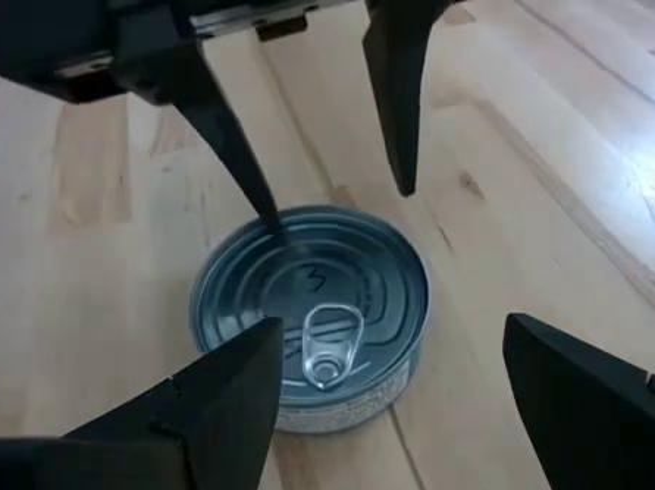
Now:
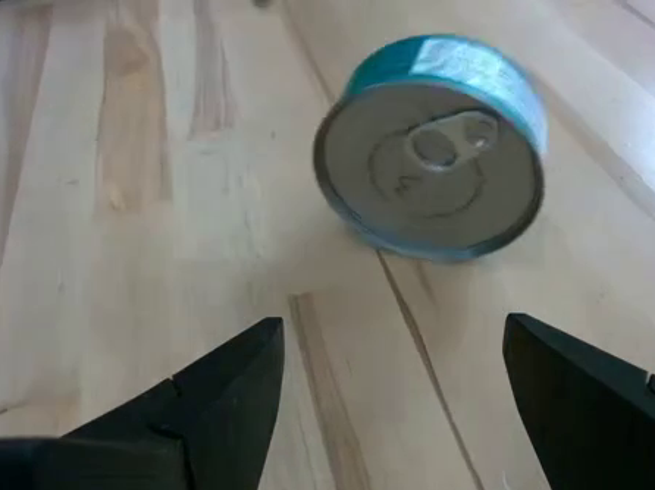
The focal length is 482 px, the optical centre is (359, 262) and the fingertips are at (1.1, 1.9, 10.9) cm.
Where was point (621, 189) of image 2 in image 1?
[570, 219]
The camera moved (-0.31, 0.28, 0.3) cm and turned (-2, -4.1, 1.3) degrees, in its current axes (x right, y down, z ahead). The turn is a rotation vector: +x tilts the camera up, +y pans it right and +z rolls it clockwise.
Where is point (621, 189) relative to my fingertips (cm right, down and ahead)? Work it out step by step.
Same point in image 1: (570, 219)
Lens distortion: small
Corrected for the turn = (570, 219) rotated by (2, 4.1, -1.3) degrees = (612, 195)
Disparity in x = 612 − 621 = -9 px, too small to triangulate
Depth ≈ 22.3 cm
Right of the camera ≈ 12.3 cm
Down from the camera ≈ -3.4 cm
Offset = (right, down, depth) − fingertips = (12.3, -3.4, 22.3) − (1.1, 1.9, 10.9) = (11.2, -5.3, 11.4) cm
Between the fingers? no
